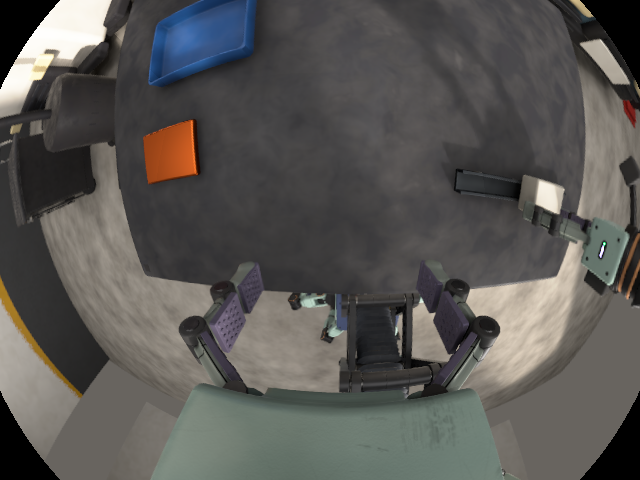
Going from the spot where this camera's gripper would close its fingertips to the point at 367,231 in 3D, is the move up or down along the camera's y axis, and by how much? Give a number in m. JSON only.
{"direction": "up", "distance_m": 0.034}

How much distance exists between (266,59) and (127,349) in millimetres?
4400

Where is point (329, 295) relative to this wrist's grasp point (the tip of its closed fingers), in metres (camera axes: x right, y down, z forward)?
(0.030, 0.226, 0.801)

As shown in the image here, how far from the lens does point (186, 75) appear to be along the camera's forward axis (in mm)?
189

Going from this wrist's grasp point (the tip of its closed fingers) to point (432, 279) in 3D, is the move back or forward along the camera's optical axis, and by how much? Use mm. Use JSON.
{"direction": "back", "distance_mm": 29}

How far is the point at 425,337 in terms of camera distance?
4.532 ft

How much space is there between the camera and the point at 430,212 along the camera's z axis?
24.9cm

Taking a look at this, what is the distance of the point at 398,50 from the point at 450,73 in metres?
0.072

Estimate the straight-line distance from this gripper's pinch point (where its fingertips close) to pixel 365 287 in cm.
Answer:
17.8

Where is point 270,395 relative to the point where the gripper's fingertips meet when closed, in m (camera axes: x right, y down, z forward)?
(-0.026, 0.018, -0.092)

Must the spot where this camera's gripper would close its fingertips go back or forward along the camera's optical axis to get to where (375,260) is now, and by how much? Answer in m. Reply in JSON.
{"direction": "forward", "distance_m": 0.145}

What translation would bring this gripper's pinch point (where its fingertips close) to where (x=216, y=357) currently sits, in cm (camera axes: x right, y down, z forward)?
(-5.3, 2.2, -7.1)

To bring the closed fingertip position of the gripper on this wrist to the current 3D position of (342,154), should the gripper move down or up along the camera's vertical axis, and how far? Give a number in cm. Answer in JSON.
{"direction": "up", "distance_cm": 12.2}

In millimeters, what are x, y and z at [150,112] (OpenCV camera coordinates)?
(-265, -199, 215)

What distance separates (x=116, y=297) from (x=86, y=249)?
709 mm

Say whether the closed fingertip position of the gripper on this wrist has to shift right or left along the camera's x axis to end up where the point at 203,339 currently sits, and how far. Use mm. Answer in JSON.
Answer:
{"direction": "left", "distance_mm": 64}

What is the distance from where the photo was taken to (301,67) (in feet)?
0.629

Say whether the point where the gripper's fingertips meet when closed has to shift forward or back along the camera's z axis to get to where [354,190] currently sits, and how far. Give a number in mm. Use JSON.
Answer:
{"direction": "forward", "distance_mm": 110}

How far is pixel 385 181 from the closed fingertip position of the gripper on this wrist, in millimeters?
153

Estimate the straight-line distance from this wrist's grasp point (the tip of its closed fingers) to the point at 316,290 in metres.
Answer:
0.181
